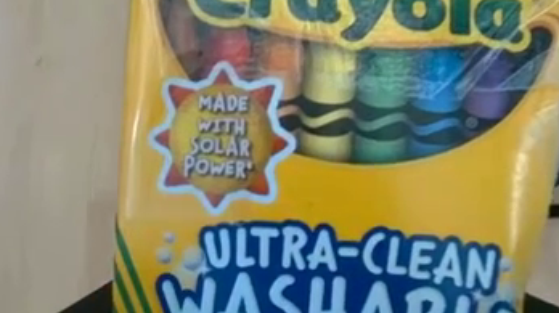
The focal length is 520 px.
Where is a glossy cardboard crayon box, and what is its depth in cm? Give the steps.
Location: (350, 69)
Edges: (119, 207), (537, 243)
Size in pixels = √((537 − 119)² + (243 − 207)²) = 420 px
True size ≈ 6.5 cm
Distance from the camera = focal length × true size / size in pixels = 520 × 6.5 / 420 = 8.0 cm
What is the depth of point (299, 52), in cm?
8.0
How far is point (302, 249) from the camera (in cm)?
7.9
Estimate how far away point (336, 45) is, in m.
0.080
